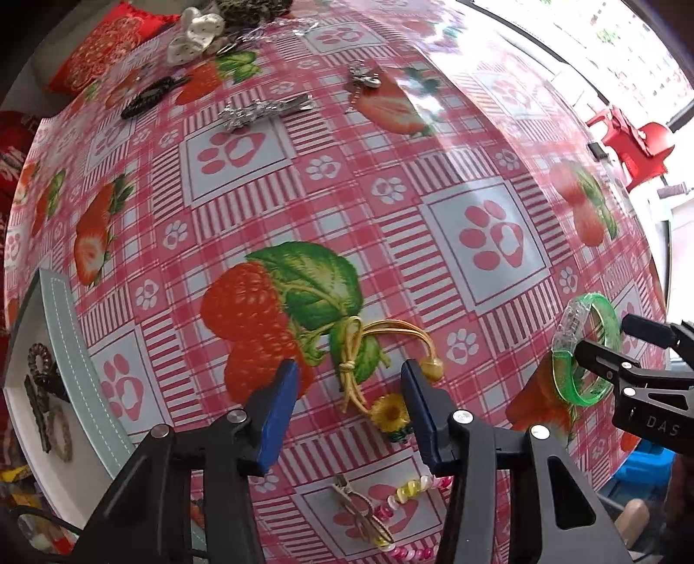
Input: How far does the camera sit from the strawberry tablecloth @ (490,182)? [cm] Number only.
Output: 14.4
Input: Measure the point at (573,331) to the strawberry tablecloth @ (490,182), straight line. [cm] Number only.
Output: 10.7
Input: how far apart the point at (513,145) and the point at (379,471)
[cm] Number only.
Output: 23.4
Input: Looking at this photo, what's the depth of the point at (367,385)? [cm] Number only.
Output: 12.5
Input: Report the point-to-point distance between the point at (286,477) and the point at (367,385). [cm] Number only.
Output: 6.8
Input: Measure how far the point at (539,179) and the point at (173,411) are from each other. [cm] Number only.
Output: 28.7
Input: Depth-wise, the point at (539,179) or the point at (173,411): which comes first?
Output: point at (173,411)
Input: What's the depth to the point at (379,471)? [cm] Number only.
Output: 11.8
